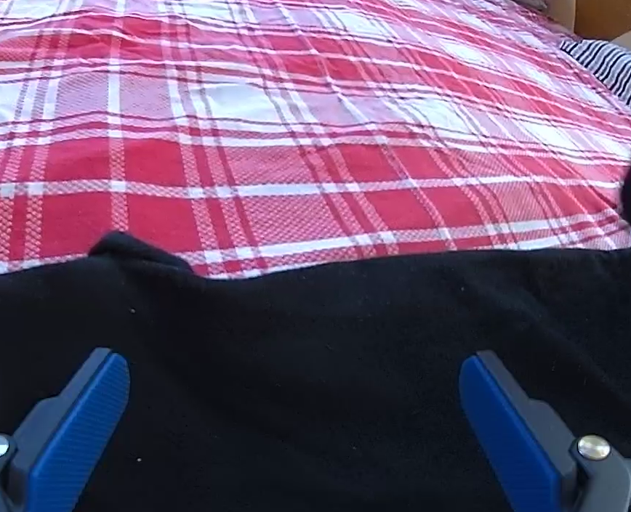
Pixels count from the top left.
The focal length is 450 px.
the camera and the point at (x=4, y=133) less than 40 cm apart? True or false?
true

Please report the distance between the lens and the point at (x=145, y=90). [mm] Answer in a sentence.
The distance between the lens and the point at (x=145, y=90) is 246 mm.

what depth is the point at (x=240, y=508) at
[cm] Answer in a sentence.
The point at (x=240, y=508) sits 12.2 cm from the camera.

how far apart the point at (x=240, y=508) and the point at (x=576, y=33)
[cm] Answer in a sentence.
In the real scene, the point at (x=240, y=508) and the point at (x=576, y=33) are separated by 154.5 cm, point to point.

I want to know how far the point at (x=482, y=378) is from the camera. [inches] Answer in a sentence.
The estimated depth of the point at (x=482, y=378) from the camera is 3.9 in.

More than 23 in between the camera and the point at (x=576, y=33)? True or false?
true

